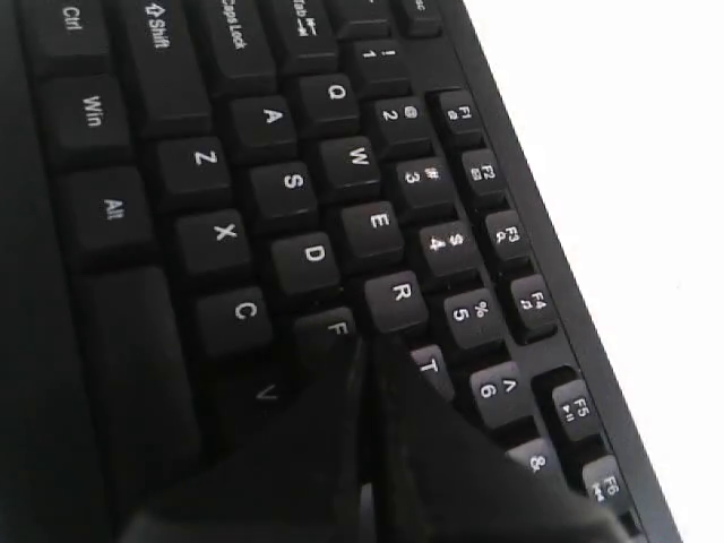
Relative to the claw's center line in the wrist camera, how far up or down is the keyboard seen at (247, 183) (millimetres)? up: 41 millimeters
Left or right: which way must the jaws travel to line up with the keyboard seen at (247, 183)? left
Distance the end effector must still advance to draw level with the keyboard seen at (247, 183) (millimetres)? about 30 millimeters
